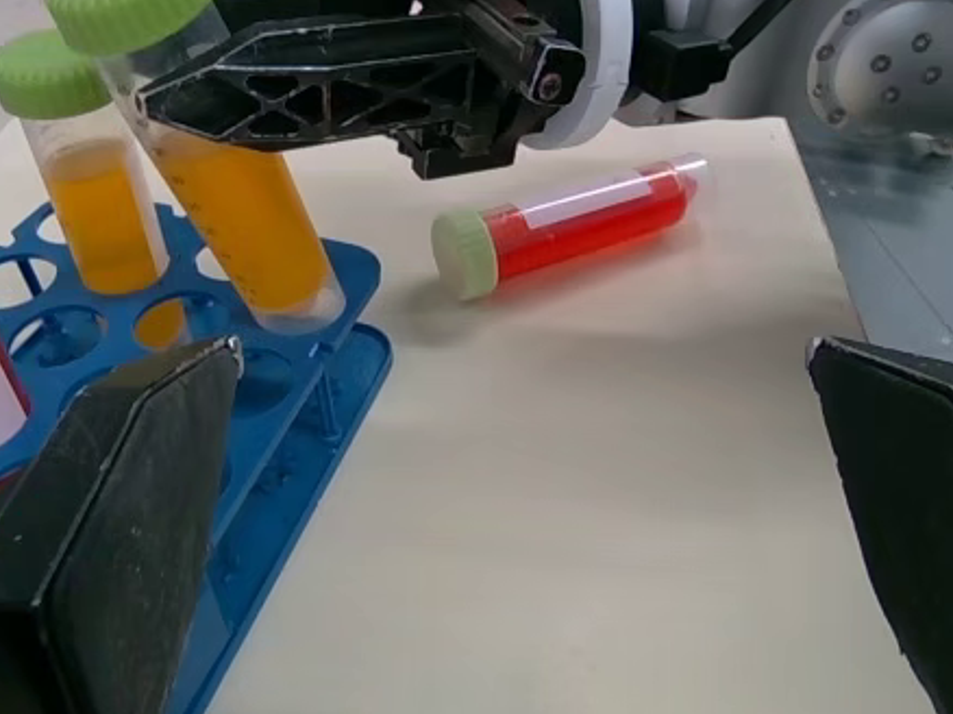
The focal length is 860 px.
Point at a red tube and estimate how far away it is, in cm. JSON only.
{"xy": [575, 223], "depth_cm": 33.0}
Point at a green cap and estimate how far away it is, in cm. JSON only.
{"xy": [46, 77], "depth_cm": 22.8}
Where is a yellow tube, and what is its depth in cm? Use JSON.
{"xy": [251, 225], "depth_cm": 23.5}
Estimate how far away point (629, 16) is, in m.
0.215
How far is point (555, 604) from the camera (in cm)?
23.4
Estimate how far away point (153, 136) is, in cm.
21.5
